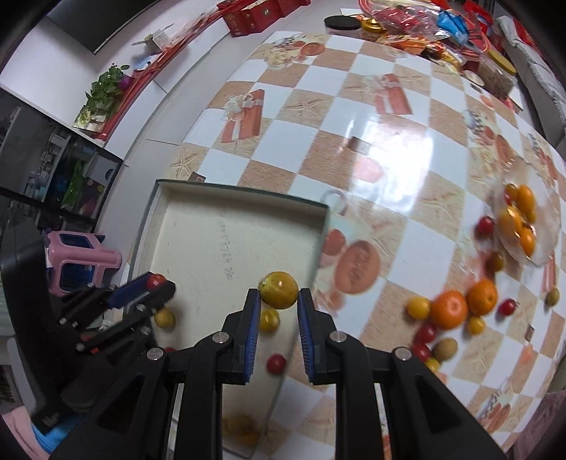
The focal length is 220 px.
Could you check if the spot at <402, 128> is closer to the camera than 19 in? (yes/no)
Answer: Yes
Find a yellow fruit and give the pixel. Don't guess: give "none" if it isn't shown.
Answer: <279, 289>
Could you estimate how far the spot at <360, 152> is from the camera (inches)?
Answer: 8.5 in
